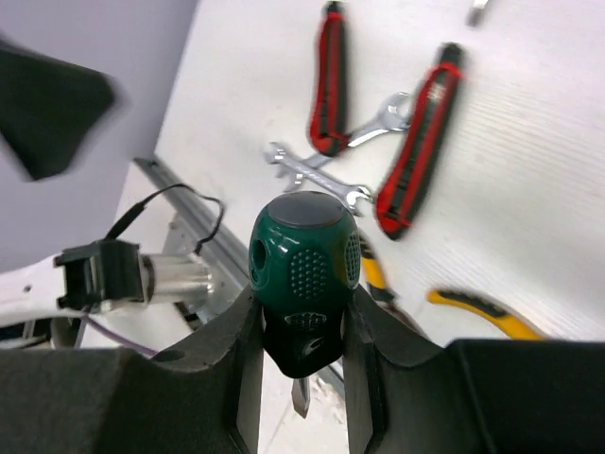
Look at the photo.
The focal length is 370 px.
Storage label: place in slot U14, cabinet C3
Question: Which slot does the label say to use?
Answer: The label says to use slot U14.

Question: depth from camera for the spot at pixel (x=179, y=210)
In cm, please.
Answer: The estimated depth of the spot at pixel (x=179, y=210) from the camera is 55.4 centimetres.

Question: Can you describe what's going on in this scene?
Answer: A black gripper is holding a tool with a dark green handle above a white table. Silver wrenches, two red and black handled objects and some yellow and black handles are spread across the table. Part of what looks like a robot arm, with a black cable, is visible on the left.

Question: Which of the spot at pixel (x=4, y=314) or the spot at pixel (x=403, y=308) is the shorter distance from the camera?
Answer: The nearer to the camera, of the spot at pixel (x=4, y=314) and the spot at pixel (x=403, y=308), is the spot at pixel (x=403, y=308).

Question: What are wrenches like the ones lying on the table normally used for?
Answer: They are used for gripping and turning nuts and bolts.

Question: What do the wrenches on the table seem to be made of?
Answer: Shiny silver metal

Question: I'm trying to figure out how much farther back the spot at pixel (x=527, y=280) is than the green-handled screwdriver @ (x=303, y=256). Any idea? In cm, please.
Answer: Measured from the camera, the spot at pixel (x=527, y=280) sits behind the green-handled screwdriver @ (x=303, y=256) by 15.2 centimetres.

